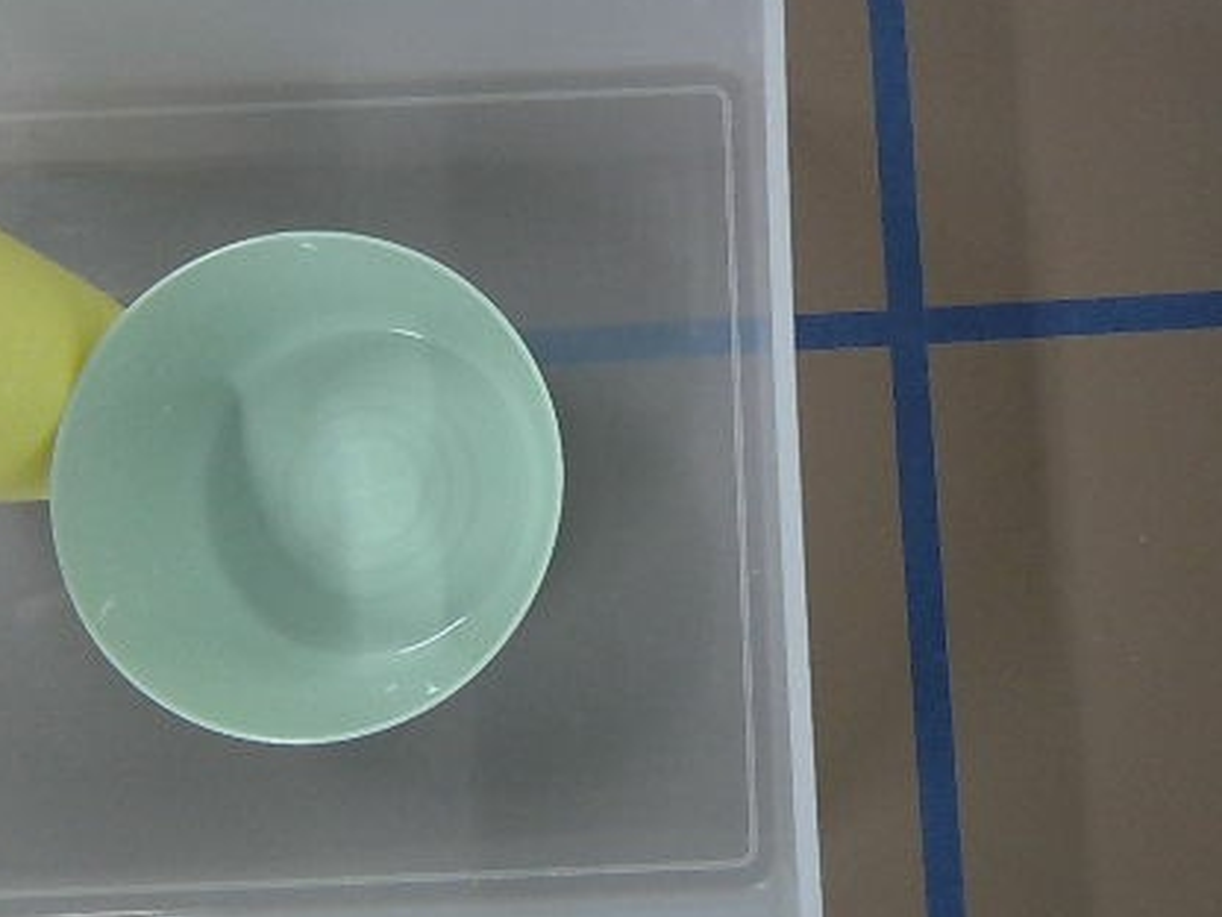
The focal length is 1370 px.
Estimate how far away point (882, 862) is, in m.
0.355
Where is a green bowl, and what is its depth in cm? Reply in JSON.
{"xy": [312, 448], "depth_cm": 36.6}
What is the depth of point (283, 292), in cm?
34.6
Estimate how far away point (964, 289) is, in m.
0.371
